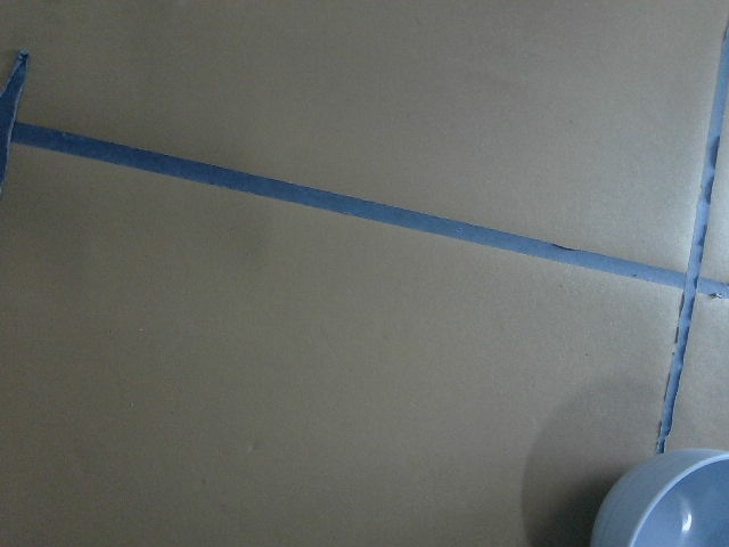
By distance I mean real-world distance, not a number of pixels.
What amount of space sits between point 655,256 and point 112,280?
1.045 feet

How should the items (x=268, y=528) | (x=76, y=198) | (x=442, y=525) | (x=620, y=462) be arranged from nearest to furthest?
(x=76, y=198) → (x=268, y=528) → (x=442, y=525) → (x=620, y=462)

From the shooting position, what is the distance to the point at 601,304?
0.329 m

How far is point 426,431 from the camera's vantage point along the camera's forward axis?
11.79 inches

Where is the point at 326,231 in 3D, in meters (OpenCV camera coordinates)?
(-0.021, -0.024, 0.281)

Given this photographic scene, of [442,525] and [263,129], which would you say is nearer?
[263,129]

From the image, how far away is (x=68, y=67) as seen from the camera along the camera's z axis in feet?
0.811

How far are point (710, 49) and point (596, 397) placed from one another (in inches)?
9.40

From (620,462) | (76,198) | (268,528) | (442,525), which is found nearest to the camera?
(76,198)

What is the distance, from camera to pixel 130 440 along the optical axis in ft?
0.848

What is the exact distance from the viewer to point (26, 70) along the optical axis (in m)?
0.243

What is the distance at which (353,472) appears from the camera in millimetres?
289

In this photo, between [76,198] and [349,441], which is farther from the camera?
[349,441]

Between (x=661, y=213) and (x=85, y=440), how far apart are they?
354mm

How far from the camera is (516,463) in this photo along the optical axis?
315mm

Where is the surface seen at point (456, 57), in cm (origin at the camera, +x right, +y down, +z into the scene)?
(5.1, -12.3, 29.8)

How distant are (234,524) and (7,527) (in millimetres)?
104

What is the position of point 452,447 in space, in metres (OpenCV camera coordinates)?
(0.050, 0.098, 0.304)

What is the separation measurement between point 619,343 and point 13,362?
1.097 feet

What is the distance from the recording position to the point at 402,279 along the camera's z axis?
0.965ft

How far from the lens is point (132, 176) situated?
0.839 feet

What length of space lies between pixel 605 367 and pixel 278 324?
20.5 cm

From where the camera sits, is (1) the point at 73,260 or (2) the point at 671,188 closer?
(1) the point at 73,260
